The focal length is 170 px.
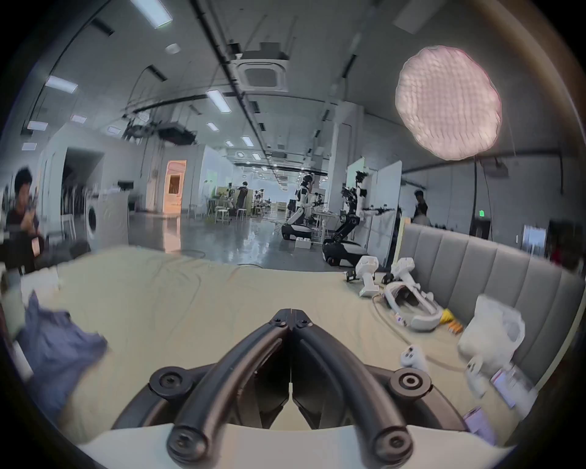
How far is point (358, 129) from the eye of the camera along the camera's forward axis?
17.472 ft

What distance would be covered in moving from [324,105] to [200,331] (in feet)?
23.112

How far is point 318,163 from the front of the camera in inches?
270.88

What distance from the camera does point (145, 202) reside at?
200.10 inches

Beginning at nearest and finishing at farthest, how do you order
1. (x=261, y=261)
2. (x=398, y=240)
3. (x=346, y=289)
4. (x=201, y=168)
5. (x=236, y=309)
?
(x=236, y=309)
(x=346, y=289)
(x=398, y=240)
(x=261, y=261)
(x=201, y=168)

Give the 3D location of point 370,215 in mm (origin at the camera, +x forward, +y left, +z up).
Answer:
(2444, -1165, 292)

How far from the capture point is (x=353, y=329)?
0.492 m

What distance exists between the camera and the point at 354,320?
54.1 cm

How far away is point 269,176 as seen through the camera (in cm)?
687.0

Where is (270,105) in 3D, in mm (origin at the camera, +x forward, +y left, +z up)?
(5481, 891, 5027)

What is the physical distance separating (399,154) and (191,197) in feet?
29.592

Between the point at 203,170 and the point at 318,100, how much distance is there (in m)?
5.115

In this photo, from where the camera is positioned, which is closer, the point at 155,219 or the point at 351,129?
the point at 155,219

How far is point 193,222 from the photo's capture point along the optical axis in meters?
4.823

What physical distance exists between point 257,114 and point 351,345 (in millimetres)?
7828

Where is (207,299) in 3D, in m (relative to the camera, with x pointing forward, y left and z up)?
(0.568, 0.317, -0.239)

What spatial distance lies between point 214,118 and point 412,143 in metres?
8.363

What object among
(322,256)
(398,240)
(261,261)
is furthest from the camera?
(322,256)

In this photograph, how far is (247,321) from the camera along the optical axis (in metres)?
0.492

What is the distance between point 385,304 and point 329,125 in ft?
23.339

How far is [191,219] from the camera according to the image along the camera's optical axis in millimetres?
5191

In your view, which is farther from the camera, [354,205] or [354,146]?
[354,146]

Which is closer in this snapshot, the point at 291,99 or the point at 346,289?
the point at 346,289
